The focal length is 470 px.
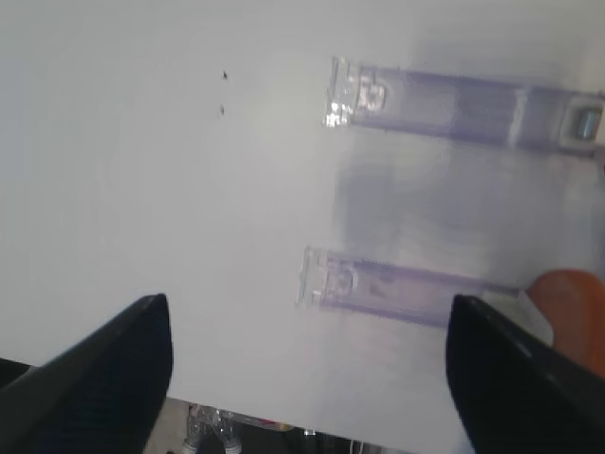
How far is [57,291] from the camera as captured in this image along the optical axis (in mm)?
330

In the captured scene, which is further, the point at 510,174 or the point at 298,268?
the point at 298,268

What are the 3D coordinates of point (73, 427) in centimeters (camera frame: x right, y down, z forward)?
(-3.9, 3.4, 8.2)

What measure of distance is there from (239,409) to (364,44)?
0.25 metres

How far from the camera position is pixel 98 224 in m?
0.31

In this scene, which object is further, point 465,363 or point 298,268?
point 298,268

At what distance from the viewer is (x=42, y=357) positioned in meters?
0.35

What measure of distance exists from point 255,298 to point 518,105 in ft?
0.63

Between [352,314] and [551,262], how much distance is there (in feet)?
0.39

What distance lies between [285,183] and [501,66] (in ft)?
0.44

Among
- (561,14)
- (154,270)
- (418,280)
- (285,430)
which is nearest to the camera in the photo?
(561,14)

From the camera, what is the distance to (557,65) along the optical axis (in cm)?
24.2

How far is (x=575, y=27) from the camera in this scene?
23.6cm

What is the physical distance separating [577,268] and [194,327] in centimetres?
23.8

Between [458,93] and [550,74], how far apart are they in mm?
46

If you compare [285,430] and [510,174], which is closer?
[510,174]

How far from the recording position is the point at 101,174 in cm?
30.2

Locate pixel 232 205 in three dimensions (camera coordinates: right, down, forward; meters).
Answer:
(-0.044, -0.013, 0.292)

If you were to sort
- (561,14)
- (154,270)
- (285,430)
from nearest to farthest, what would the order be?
(561,14), (154,270), (285,430)

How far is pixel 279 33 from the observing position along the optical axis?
261 mm

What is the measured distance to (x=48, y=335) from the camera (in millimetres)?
341

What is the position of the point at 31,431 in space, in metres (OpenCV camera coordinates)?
(-0.039, 0.029, 0.069)

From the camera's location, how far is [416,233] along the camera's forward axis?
27.7 cm
